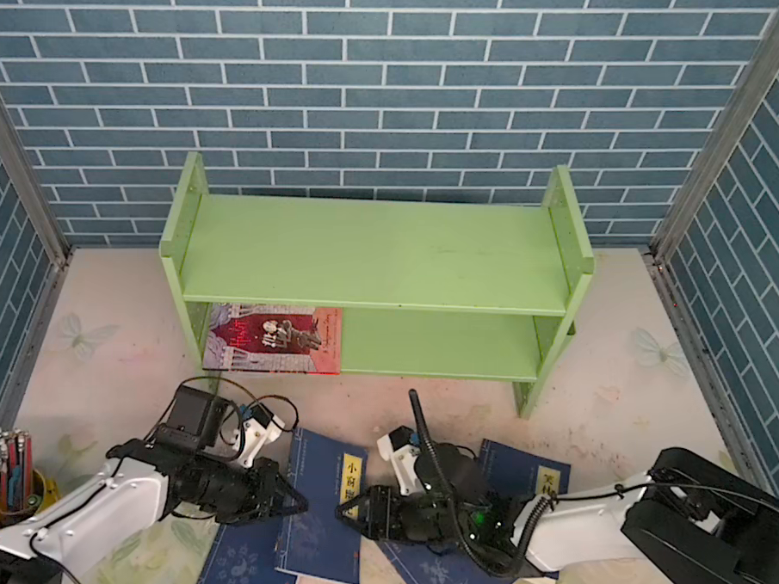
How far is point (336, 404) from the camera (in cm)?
101.8
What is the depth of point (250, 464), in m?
0.783
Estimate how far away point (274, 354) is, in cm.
92.5
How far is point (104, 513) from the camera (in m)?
0.542
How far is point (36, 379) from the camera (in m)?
1.077
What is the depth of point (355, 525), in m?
0.817
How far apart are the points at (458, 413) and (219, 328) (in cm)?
39.8
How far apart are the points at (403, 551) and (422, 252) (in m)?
0.407
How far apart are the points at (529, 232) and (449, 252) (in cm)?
12.4
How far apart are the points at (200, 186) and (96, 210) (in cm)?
40.3
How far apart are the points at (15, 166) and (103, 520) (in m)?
0.805
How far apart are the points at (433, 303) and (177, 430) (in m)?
0.343
